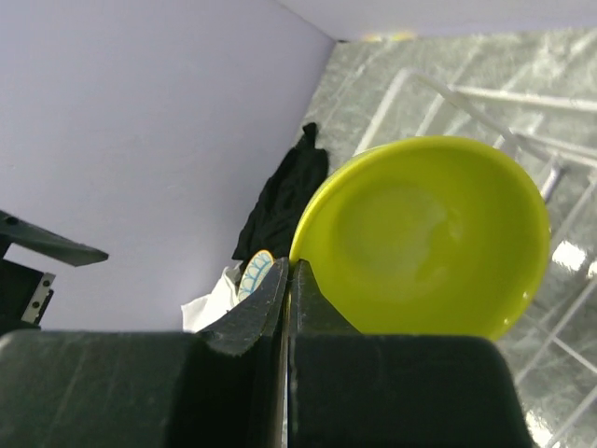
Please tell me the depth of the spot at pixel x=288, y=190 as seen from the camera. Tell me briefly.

Approximately 54.5 cm.

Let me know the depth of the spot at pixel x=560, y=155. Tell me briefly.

Estimated at 23.9 cm.

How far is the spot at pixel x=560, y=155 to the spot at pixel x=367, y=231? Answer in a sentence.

It comes to 15.3 cm.

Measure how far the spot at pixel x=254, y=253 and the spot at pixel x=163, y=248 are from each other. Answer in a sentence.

I'd say 22.6 cm.

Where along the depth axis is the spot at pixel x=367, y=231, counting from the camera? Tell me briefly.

18.9 cm or so.

